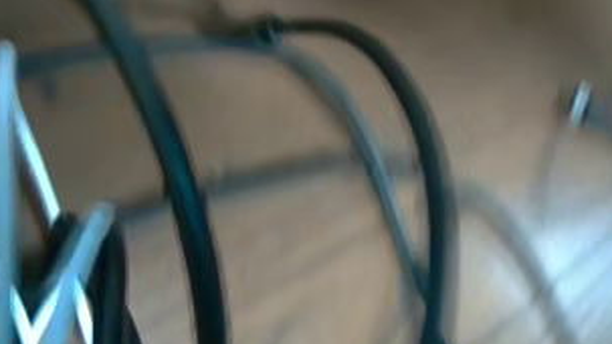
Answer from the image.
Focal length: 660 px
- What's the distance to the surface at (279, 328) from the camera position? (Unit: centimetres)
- Around 22 cm.
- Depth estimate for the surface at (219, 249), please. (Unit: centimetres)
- Roughly 21 cm.
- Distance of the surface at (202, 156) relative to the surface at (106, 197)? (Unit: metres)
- approx 0.03 m
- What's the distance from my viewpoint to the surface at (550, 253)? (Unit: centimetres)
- Looks like 33 cm.
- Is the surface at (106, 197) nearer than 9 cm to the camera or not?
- No
